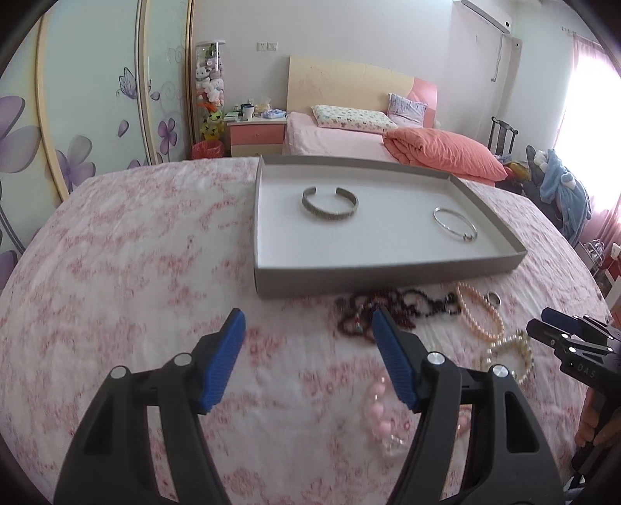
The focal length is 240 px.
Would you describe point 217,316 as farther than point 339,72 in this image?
No

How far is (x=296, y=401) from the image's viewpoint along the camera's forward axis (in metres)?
0.129

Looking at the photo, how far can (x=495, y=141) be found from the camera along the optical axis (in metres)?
1.817

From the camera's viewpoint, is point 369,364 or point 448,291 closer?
point 369,364

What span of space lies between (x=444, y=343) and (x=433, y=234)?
0.148 metres

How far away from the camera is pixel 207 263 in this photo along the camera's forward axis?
0.666ft

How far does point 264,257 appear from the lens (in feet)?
0.701

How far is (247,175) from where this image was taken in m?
0.332

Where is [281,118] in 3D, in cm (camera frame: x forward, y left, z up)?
(169.7, 22.4, 108.6)

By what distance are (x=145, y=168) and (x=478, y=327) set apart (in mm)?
544

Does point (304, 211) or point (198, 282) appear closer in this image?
point (198, 282)

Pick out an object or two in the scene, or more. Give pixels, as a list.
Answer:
- dark garnet-like bead strand [388, 310]

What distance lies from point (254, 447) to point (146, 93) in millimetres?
1615

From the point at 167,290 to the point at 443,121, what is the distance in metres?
2.930

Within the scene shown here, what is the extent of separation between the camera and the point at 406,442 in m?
0.108

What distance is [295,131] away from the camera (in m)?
1.503

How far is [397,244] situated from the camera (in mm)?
247

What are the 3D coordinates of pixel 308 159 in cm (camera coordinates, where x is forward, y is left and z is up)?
(31.8, 0.1, 13.2)
